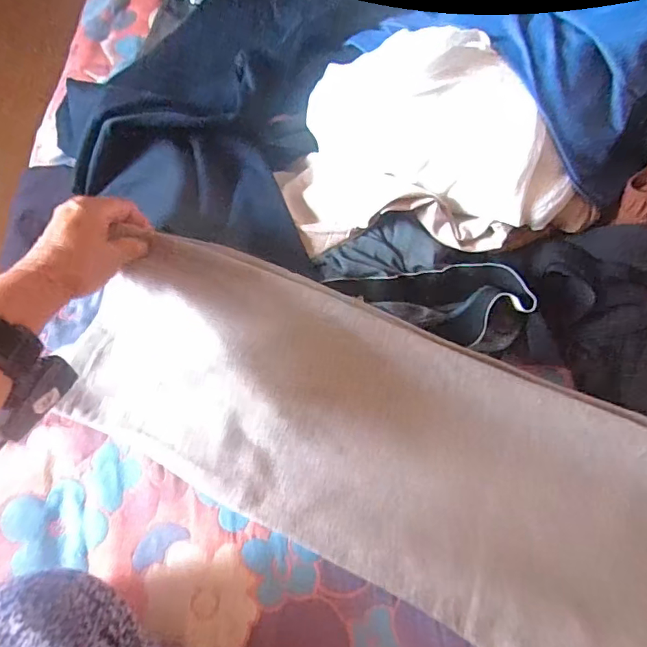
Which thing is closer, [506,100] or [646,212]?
[506,100]

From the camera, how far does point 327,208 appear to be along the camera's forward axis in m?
0.542

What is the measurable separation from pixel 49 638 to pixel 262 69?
56.5 cm

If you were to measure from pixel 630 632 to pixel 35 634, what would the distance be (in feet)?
1.512

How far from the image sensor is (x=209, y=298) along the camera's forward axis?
475 millimetres

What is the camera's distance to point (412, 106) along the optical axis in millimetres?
497

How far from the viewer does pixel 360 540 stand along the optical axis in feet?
1.484

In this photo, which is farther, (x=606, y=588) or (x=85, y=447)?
(x=85, y=447)

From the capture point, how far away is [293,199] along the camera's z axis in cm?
54.7

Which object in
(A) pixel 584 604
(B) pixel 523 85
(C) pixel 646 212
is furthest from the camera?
(C) pixel 646 212

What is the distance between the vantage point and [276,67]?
565 mm

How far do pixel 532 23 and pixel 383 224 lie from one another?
0.242m

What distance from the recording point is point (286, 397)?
1.567ft

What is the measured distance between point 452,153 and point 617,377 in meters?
0.299

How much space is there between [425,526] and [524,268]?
305 mm

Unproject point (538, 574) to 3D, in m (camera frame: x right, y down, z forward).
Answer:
(0.192, 0.225, 0.441)

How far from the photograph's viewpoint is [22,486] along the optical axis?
468 millimetres

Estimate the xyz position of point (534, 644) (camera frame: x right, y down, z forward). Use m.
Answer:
(0.176, 0.268, 0.411)

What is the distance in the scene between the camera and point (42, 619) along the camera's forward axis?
33.8 cm

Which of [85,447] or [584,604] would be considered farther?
[85,447]

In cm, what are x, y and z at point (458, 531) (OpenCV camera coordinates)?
(12.5, 19.3, 45.7)

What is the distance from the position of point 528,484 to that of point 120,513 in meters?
0.390

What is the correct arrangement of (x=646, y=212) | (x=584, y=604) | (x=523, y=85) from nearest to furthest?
(x=584, y=604) < (x=523, y=85) < (x=646, y=212)
